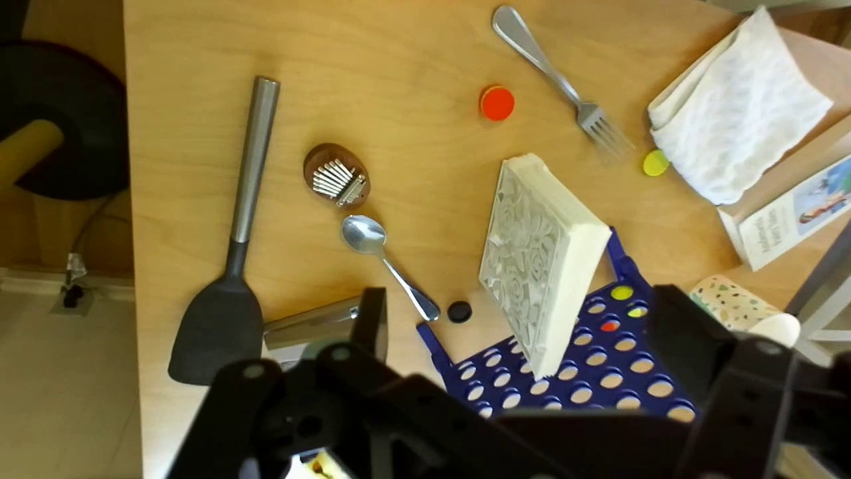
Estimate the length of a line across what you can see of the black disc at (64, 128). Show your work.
True size ≈ 34.7 cm
Opposite edges: (64, 47), (64, 199)
Size in pixels = 199 − 47 = 152 px
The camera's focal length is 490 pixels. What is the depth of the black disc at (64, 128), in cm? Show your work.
Depth = focal length × true size / size in pixels = 490 × 34.7 / 152 = 111.9 cm
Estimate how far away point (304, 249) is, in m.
0.536
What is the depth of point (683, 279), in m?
0.680
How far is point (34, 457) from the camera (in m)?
0.884
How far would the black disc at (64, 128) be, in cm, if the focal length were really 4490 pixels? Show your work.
Depth = focal length × true size / size in pixels = 4490 × 34.7 / 152 = 1025.0 cm
